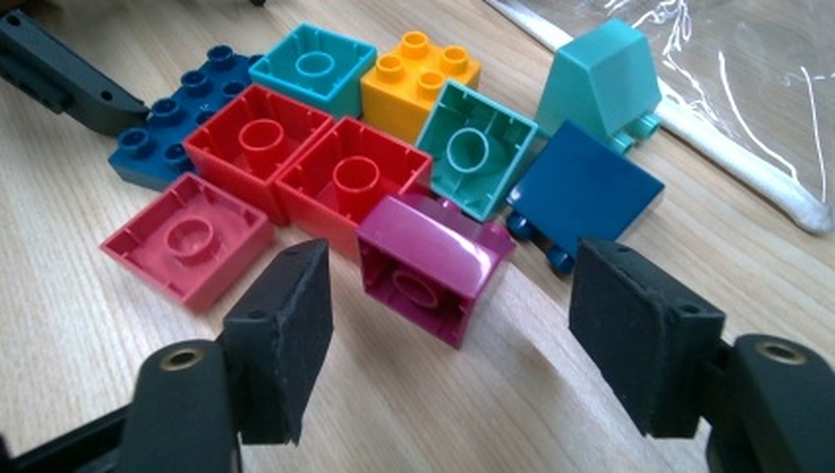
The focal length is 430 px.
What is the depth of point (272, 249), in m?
0.130
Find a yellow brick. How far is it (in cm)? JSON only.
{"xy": [418, 75], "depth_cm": 14.0}
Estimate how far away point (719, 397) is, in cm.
6.0
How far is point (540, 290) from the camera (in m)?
0.125
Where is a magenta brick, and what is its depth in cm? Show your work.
Location: (434, 261)
Edge pixels: (363, 222), (487, 291)
Apparent size = sqrt((487 - 363)**2 + (291 - 222)**2) = 142 px
Real size ~ 3.2 cm
Distance from the camera = focal length * real size / apparent size = 430 * 3.2 / 142 = 9.7 cm
